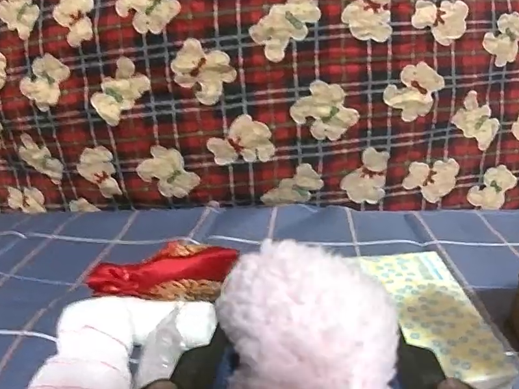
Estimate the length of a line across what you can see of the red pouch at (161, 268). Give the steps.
Physical size ≈ 3.5 cm
Edge pixels: (161, 300), (162, 248)
Size in the image = √((162 - 161)² + (300 - 248)²) = 52 px
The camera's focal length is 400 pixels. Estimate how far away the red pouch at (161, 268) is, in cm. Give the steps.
Distance from the camera = focal length × physical size / size in the image = 400 × 3.5 / 52 = 26.9 cm
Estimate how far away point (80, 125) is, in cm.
41.9
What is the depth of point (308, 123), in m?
0.448
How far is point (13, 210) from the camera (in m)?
0.486
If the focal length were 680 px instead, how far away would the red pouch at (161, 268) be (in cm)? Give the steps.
Distance from the camera = focal length × physical size / size in the image = 680 × 3.5 / 52 = 45.8 cm
